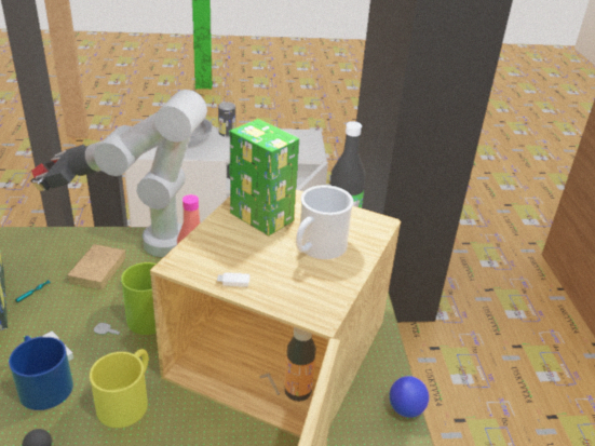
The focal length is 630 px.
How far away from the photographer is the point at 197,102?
122.1 cm

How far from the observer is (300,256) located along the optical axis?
1.023 meters

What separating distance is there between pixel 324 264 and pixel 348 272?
0.137ft

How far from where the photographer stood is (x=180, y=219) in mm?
2410

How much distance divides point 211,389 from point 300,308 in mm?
281

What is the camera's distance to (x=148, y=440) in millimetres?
1014

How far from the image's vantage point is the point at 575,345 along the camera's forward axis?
256.9 cm

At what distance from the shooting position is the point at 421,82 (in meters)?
1.997

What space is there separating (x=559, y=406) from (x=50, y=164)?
1931 mm

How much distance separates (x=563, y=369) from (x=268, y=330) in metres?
1.690

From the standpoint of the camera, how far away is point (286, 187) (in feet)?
3.413

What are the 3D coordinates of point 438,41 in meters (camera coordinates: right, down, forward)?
(0.436, -0.559, 1.922)

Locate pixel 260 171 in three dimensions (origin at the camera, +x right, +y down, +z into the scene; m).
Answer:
(-0.059, -0.083, 1.005)

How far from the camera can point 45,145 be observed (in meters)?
2.347

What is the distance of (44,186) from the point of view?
1.333 m

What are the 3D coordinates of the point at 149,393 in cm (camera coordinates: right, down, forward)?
(-25.3, 29.1, 108.8)

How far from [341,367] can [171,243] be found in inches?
21.23
